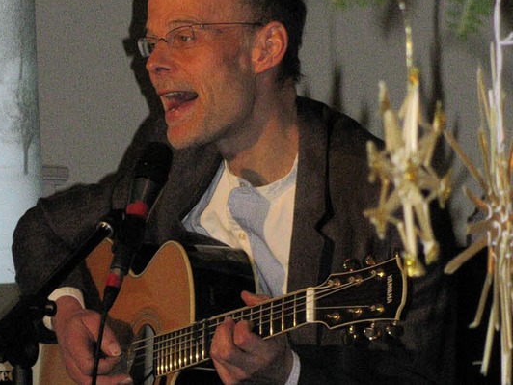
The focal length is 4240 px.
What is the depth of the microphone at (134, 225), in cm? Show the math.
Edge pixels: (161, 142), (104, 311)
True size across the line of sight ≈ 17.6 cm
Size in pixels = sqrt((161 - 104)^2 + (311 - 142)^2) = 178 px
Depth = focal length * true size / size in pixels = 4240 * 17.6 / 178 = 419.2 cm
